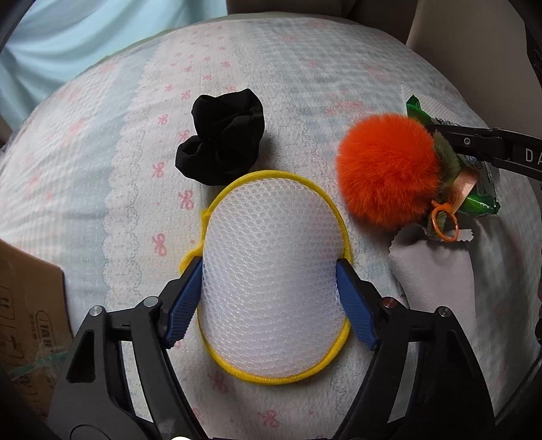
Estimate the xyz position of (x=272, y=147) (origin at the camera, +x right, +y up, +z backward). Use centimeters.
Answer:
(0.1, 4.8, -16.0)

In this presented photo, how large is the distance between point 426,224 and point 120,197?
0.225 metres

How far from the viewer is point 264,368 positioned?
80 millimetres

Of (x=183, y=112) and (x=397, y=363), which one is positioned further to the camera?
(x=183, y=112)

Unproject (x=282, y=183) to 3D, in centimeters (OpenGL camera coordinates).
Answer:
(0.5, 1.3, -10.9)

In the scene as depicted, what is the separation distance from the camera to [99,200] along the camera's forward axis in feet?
0.460

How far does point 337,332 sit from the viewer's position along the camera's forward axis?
0.299 ft

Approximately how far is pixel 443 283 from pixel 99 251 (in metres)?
0.248

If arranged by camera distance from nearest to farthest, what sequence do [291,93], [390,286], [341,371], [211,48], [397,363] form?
1. [397,363]
2. [341,371]
3. [390,286]
4. [291,93]
5. [211,48]

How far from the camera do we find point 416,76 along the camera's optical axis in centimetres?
23.3

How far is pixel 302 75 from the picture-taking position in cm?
20.6

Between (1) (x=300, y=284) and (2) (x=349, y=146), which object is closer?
(1) (x=300, y=284)

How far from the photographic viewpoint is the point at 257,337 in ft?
0.278

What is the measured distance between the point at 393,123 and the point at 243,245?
0.113 metres

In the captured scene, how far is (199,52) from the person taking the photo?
24.2 centimetres

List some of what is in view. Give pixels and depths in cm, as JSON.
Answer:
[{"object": "grey cloth", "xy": [433, 271], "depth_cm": 9.6}, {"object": "bed cover", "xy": [102, 190], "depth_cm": 14.4}, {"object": "orange pompom", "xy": [386, 169], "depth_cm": 10.2}]

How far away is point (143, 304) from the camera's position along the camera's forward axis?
0.218 feet
